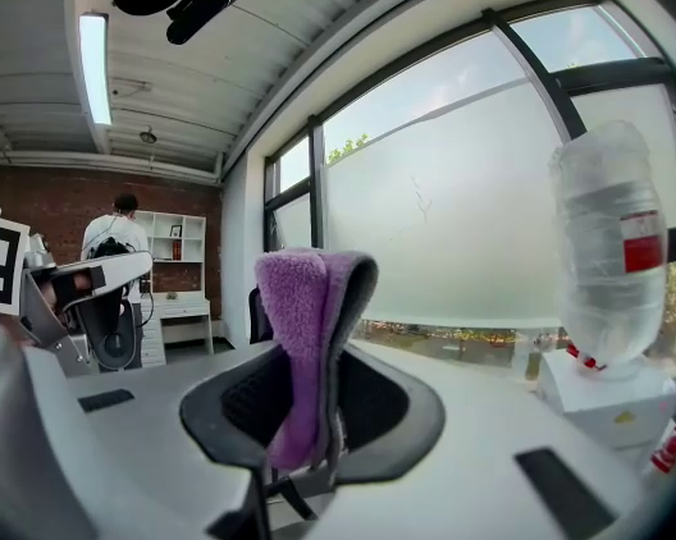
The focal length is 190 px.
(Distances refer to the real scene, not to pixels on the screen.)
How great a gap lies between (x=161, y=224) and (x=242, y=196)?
1270 millimetres

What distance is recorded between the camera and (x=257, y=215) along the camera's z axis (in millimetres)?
2097

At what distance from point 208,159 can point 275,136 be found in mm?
1464

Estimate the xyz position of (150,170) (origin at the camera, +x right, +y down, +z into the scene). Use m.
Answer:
(-2.477, -1.267, 1.651)

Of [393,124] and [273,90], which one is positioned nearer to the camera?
[393,124]

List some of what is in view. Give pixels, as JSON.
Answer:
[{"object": "cloth", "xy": [298, 348]}]

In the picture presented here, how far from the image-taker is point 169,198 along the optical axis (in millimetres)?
2049

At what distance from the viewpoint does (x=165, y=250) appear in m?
1.994

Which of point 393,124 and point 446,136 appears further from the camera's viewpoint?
point 393,124

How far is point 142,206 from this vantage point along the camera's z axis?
175.5cm

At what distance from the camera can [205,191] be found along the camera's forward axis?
2.459m

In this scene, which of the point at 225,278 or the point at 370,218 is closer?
the point at 370,218

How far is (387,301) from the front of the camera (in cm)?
122.2

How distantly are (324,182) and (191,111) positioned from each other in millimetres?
1734

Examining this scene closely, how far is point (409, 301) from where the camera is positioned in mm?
1122

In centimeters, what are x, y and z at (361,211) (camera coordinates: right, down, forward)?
(17.2, -40.7, 131.8)

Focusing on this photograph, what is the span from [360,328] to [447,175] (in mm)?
1120

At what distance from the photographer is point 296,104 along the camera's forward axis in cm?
130.0
